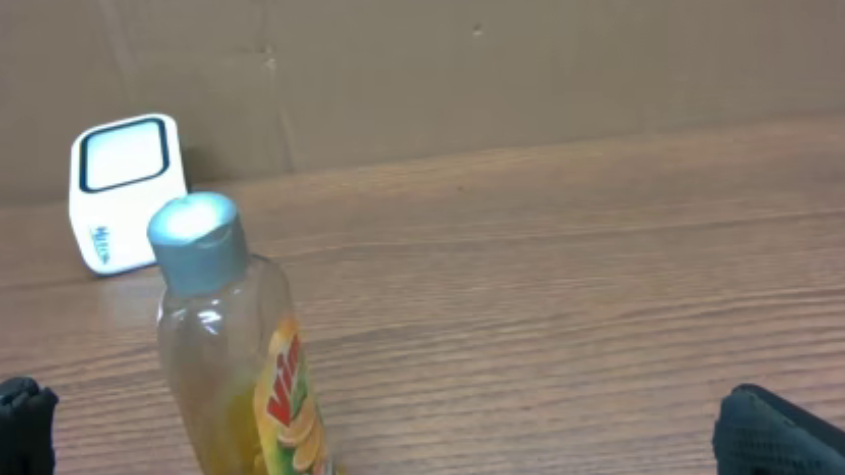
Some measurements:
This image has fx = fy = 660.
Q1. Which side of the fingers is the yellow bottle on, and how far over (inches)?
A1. 2.4 inches to the left

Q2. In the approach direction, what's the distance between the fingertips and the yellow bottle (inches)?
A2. About 4.4 inches

